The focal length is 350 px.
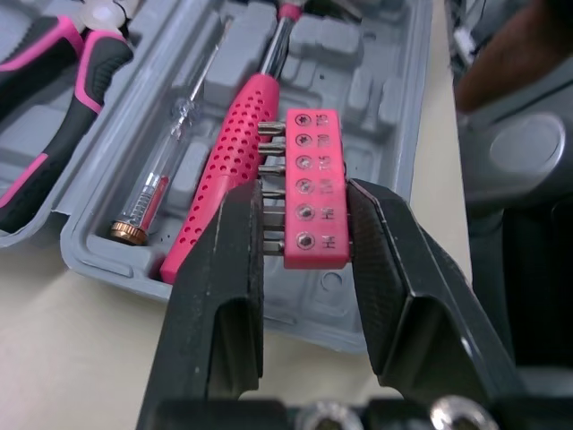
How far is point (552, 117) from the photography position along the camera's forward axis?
31.9 cm

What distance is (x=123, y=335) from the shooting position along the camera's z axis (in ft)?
0.43

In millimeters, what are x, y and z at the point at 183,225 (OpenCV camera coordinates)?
(-38, 4, 129)

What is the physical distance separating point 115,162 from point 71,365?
7.6 centimetres

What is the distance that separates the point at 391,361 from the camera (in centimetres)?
6.7

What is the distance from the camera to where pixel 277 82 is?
17.7cm

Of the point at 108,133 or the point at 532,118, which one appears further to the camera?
the point at 532,118

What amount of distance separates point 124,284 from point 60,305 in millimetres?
43

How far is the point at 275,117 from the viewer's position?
161 millimetres

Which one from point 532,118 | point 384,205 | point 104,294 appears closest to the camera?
point 384,205

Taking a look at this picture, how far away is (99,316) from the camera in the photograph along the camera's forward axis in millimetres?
135

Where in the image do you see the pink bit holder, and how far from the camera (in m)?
(312,193), 0.095 m

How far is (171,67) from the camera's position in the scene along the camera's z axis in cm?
15.8

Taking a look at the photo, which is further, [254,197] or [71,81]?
[71,81]

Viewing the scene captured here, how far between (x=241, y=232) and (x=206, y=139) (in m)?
0.10

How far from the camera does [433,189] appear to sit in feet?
0.55

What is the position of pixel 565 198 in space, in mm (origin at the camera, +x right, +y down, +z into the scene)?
(243, -15, 303)

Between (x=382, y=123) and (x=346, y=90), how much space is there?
0.04 meters
